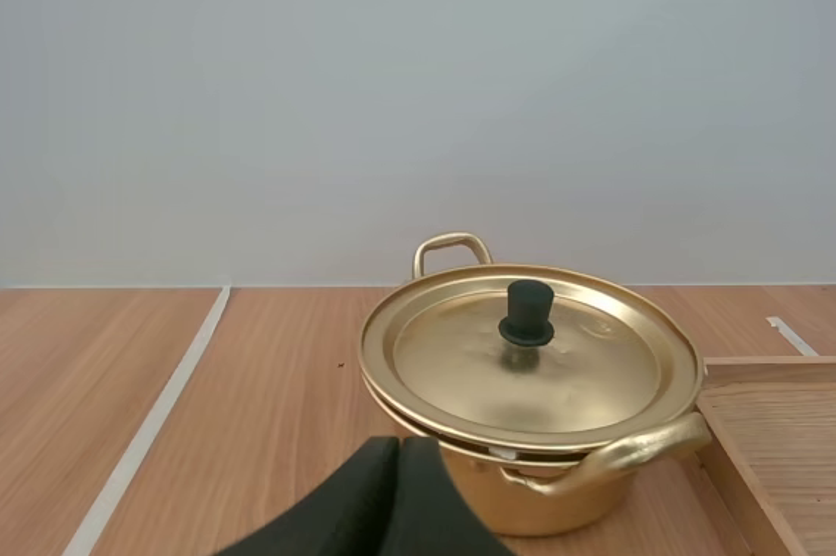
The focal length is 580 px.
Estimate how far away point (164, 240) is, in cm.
46.1
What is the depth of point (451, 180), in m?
0.451
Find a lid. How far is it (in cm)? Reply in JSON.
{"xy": [504, 356], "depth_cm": 27.4}
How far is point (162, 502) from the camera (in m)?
0.287
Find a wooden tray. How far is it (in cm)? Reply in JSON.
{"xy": [814, 456], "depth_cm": 31.6}
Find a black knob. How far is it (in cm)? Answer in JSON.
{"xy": [527, 327], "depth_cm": 27.9}
